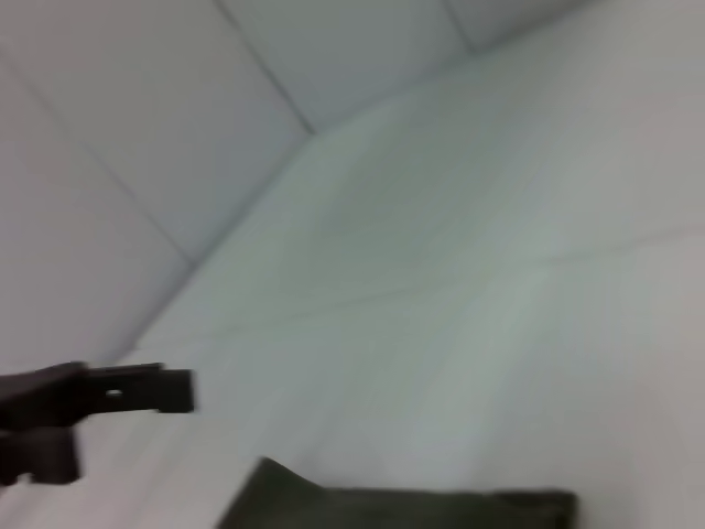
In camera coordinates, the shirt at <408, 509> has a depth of 34.8 cm.
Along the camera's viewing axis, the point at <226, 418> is 66.5 cm out.
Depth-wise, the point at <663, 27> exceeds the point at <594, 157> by 13.9 cm.
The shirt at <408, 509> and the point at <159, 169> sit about 87.9 cm from each other.
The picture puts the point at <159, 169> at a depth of 110.0 cm.
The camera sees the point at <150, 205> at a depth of 108.3 cm.
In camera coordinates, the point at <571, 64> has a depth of 84.6 cm.
